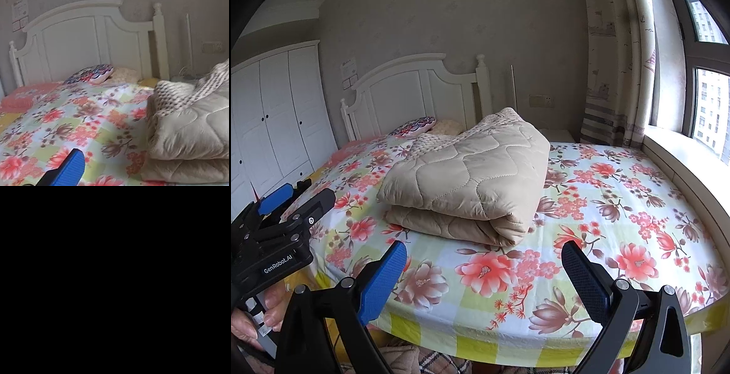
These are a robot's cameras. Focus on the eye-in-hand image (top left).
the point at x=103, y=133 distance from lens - 468 mm
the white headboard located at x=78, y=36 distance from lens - 1444 mm
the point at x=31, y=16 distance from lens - 1563 mm
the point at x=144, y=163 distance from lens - 323 mm
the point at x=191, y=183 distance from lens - 276 mm
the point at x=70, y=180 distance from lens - 96 mm
